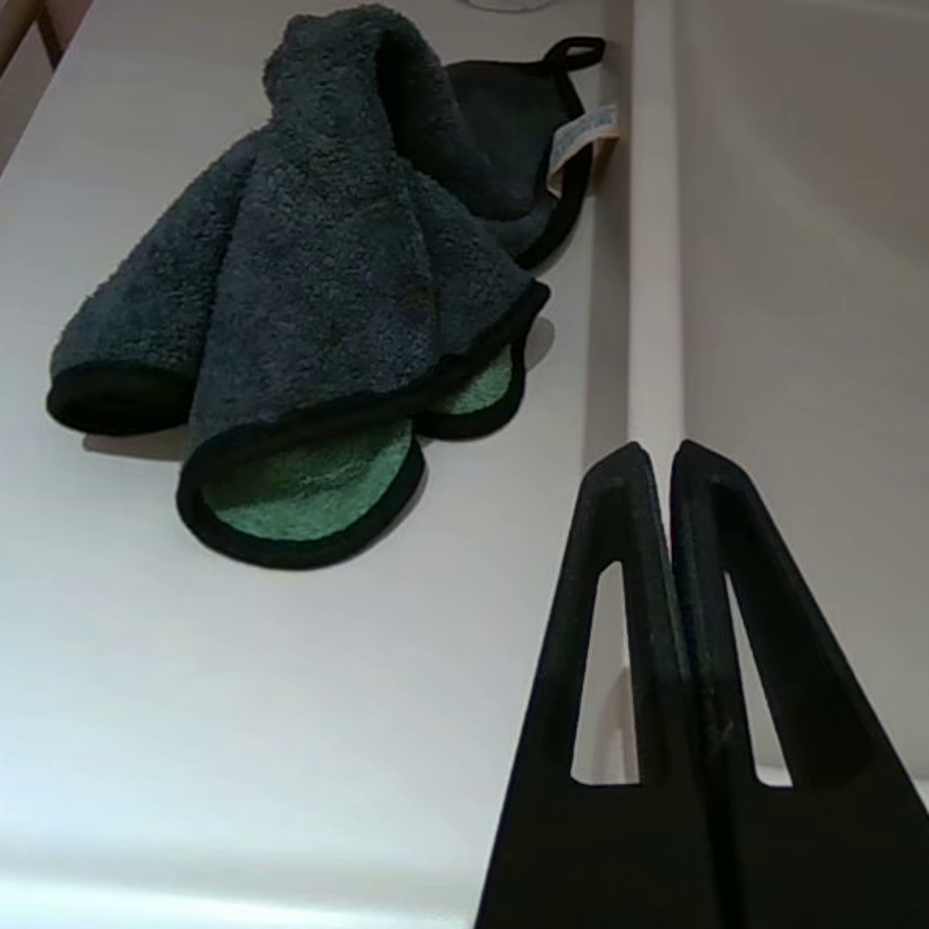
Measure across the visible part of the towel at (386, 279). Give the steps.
Physical span ≈ 11.6 cm
Opposite edges: (220, 157), (521, 379)
Span in the image = sqrt((521 - 220)^2 + (379 - 157)^2) = 374 px
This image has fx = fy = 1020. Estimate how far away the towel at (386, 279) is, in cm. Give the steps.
Depth = focal length * physical span / span in the image = 1020 * 11.6 / 374 = 31.6 cm
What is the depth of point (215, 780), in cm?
27.0
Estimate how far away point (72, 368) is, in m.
0.29
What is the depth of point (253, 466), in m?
0.31
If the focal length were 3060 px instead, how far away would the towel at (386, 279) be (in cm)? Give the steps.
Depth = focal length * physical span / span in the image = 3060 * 11.6 / 374 = 94.9 cm
